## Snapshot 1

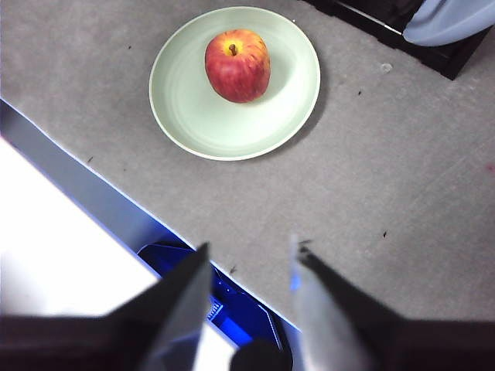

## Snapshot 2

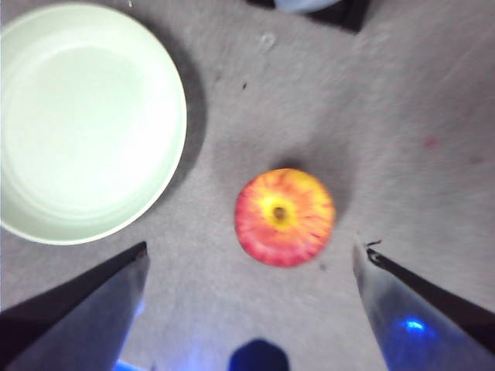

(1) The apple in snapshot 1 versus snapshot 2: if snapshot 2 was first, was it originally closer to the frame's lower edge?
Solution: yes
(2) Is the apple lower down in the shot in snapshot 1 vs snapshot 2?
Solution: no
